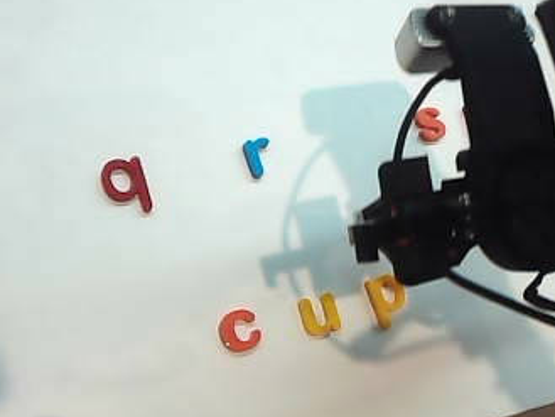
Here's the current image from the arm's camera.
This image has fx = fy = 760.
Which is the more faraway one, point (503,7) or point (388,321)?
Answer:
point (388,321)
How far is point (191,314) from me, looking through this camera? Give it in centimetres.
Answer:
43.7 centimetres
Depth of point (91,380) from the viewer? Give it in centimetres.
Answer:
41.3 centimetres
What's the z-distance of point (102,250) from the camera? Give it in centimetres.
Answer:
43.4 centimetres
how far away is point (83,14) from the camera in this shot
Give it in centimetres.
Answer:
47.2 centimetres
